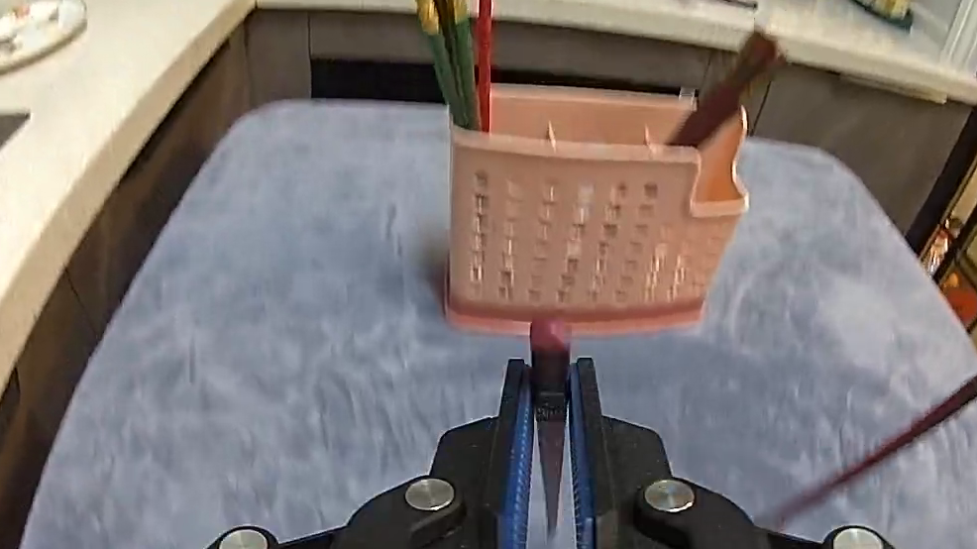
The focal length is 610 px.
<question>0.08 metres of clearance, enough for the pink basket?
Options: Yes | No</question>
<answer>No</answer>
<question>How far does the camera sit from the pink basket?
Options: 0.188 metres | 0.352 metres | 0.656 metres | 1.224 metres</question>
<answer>0.352 metres</answer>
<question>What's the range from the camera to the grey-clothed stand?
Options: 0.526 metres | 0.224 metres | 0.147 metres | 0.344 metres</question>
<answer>0.344 metres</answer>
